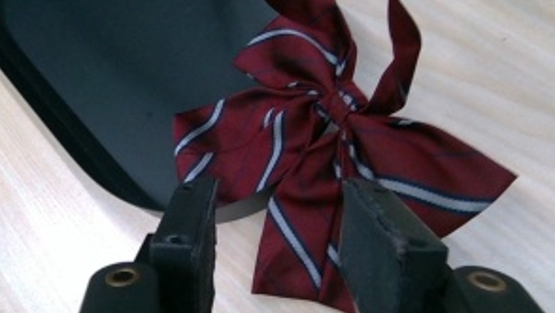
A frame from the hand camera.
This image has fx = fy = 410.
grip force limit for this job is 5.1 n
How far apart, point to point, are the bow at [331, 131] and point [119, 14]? My estimate is 169 mm.
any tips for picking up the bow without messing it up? pinch it gently near the centre knot so the loops don't get crushed.
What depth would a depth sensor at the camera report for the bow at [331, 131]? 185 mm, roughly.
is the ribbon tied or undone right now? it's tied into a bow.
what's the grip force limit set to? 5.1 n
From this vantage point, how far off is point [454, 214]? It's about 150 mm away.
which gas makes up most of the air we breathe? nitrogen
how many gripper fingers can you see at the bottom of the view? two
